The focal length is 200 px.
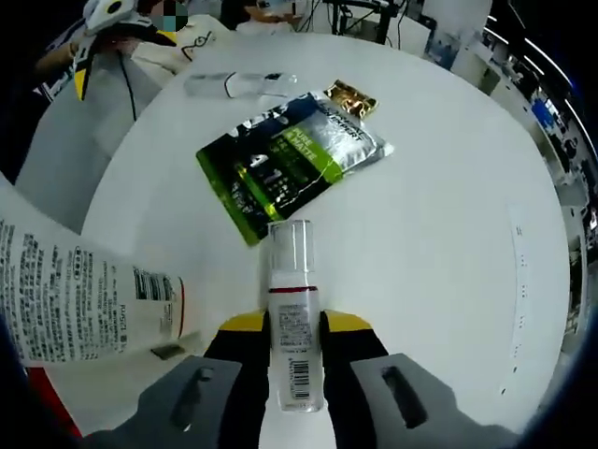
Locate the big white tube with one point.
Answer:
(89, 296)

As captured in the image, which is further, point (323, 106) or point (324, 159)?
point (323, 106)

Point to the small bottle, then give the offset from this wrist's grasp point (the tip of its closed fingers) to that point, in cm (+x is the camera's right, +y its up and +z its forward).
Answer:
(292, 345), offset (-1.3, -0.9, -3.6)

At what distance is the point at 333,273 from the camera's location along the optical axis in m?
0.14

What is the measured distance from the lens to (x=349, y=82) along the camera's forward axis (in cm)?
21.9

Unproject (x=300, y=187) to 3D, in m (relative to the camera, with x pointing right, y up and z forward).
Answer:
(0.003, 0.030, 0.154)

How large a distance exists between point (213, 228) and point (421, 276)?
0.17m

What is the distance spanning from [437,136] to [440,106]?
0.338 ft

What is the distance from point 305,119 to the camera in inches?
7.12

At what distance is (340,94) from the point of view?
7.86 inches

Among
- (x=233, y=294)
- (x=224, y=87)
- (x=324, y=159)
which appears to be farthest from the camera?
(x=224, y=87)

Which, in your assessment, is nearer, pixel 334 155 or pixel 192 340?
pixel 192 340

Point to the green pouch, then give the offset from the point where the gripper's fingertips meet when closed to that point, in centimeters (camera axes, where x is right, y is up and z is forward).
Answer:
(291, 159), offset (-1.6, 11.1, 3.5)

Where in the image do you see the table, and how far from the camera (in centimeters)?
(438, 233), 14.3 centimeters

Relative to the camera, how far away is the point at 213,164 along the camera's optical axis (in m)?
0.17

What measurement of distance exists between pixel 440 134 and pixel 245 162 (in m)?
0.24

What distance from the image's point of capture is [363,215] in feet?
0.49

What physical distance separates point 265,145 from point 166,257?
13.2 centimetres

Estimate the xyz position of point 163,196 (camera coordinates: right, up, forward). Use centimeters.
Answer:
(-12.8, 2.7, 15.9)

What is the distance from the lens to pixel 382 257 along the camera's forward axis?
0.14 m

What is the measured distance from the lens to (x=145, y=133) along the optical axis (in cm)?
19.7
